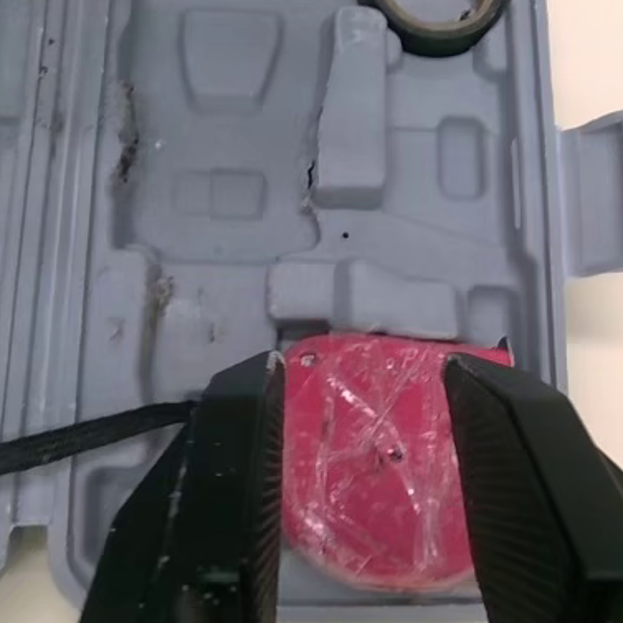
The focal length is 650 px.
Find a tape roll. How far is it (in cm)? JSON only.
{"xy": [438, 32], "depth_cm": 17.4}
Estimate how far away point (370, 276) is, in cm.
16.0
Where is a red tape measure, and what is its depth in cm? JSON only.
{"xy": [374, 466], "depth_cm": 14.8}
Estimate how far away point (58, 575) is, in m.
0.14
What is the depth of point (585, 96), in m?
0.19
